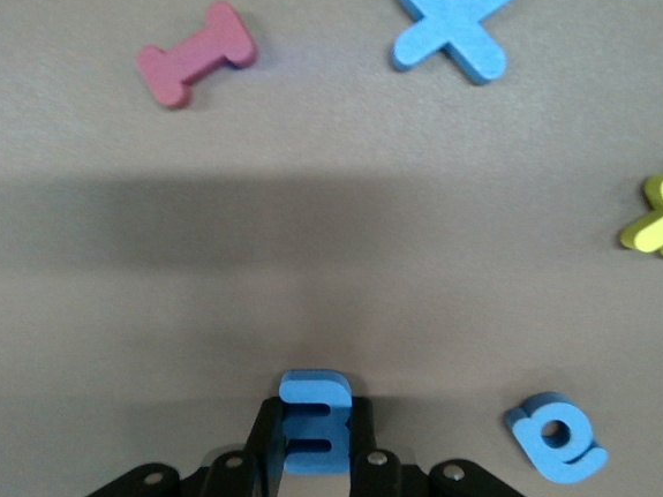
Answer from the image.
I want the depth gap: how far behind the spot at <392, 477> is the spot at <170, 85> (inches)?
0.9
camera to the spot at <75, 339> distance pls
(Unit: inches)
6.0
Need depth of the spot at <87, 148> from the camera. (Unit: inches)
5.5
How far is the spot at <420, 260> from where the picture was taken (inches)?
5.6
